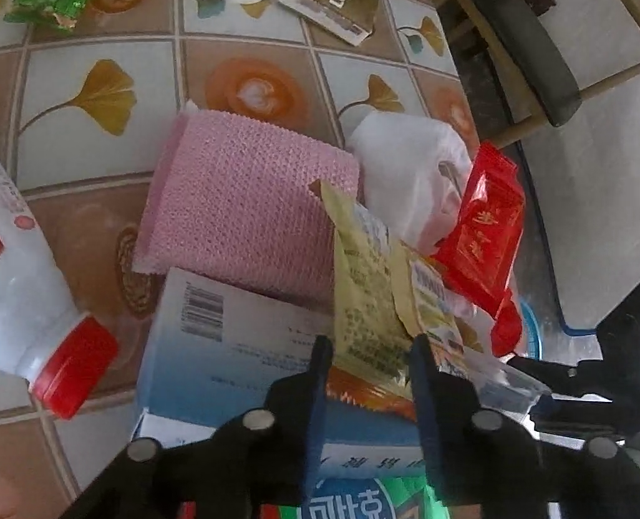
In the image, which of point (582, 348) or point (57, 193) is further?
point (582, 348)

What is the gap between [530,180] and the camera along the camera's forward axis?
1250 mm

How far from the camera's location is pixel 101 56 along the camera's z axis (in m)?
0.174

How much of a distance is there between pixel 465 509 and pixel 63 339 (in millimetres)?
270

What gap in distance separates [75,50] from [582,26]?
1549mm

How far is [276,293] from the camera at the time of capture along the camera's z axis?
178mm

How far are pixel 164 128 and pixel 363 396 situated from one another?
0.167 m

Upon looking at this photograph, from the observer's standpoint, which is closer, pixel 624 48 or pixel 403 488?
pixel 403 488

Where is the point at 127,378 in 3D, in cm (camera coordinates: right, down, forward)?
(-8.9, 5.4, 15.4)

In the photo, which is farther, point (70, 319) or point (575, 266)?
point (575, 266)

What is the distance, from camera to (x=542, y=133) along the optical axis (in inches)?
46.36

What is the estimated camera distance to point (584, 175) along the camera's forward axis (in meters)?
1.064

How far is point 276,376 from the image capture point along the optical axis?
5.31 inches

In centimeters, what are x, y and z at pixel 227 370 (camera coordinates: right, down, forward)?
(-3.3, 3.9, 12.8)

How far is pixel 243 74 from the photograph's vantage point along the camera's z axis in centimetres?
22.0

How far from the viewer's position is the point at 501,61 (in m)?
0.637

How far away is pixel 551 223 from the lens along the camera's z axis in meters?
1.197

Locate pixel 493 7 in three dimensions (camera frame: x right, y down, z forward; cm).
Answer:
(34.4, -52.9, 61.1)

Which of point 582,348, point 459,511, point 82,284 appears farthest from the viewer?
point 582,348

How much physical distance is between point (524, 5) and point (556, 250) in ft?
2.801

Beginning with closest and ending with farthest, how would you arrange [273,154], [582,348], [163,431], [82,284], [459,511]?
[163,431], [82,284], [273,154], [459,511], [582,348]

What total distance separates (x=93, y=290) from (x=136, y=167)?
65 mm

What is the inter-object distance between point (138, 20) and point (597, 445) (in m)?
0.293
